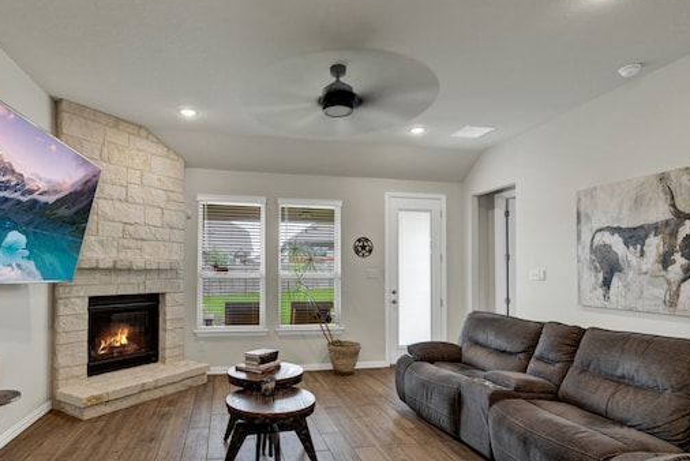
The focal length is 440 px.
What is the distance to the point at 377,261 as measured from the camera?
19.9 feet

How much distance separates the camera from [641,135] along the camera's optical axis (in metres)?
3.44

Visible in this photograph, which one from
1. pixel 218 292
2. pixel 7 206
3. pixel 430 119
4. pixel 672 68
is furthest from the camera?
pixel 218 292

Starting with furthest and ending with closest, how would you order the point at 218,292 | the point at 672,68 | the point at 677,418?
the point at 218,292
the point at 672,68
the point at 677,418

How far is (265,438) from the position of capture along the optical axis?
3.06 m

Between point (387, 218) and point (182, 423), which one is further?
point (387, 218)

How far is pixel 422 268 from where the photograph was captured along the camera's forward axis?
6.21 metres

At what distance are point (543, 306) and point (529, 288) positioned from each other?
278 millimetres

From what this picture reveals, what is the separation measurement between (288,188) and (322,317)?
1.76 m

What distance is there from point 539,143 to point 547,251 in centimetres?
116

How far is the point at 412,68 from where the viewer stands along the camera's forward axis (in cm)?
232

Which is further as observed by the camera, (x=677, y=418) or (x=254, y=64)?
(x=254, y=64)

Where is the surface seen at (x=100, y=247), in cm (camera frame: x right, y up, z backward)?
(-236, -17, -435)

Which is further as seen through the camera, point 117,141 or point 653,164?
point 117,141

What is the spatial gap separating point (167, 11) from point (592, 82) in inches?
125

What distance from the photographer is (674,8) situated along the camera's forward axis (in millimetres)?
2536

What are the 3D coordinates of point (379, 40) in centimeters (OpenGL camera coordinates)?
(23, 124, -295)

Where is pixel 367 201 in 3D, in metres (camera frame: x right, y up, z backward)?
(0.32, 0.40, -6.10)

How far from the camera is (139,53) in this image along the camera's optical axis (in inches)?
126

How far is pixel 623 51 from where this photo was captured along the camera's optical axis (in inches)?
120

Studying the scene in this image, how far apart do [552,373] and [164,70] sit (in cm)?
371

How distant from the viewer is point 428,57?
319 centimetres

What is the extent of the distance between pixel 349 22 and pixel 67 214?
98.6 inches
